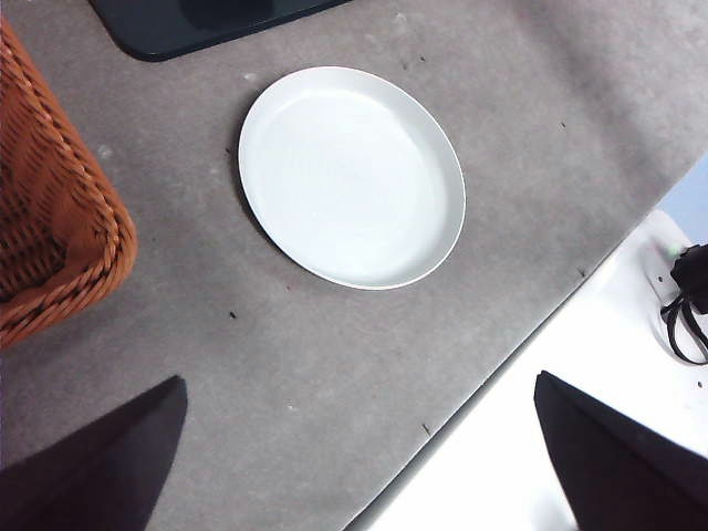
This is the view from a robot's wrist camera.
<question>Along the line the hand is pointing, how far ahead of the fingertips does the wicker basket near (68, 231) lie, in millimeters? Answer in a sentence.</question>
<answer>The approach depth from the fingertips to the wicker basket near (68, 231) is about 170 mm.</answer>
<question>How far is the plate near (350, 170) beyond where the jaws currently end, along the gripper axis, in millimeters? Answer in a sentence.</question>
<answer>In the gripper's forward direction, the gap from the tips to the plate near (350, 170) measures 297 mm.</answer>
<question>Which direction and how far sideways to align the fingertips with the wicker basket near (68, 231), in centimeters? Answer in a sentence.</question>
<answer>Taken left-right from the claw, the wicker basket near (68, 231) is located 16.8 cm left.</answer>
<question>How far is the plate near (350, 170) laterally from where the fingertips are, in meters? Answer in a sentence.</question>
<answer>Relative to the jaws, the side-to-side position of the plate near (350, 170) is 0.011 m left.</answer>
